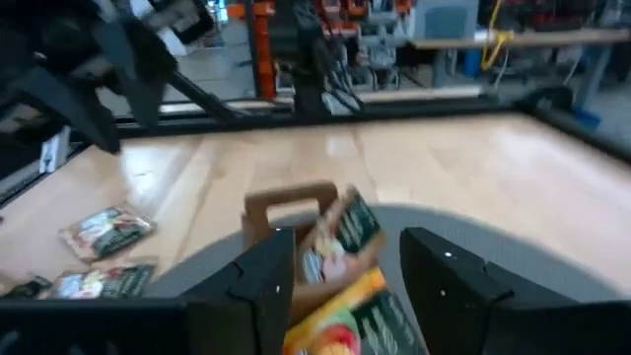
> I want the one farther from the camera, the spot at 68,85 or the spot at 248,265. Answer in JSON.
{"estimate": "spot at 68,85"}
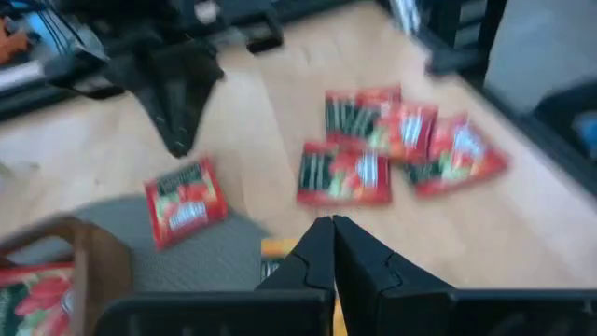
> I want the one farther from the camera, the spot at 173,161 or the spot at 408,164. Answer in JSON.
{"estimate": "spot at 173,161"}
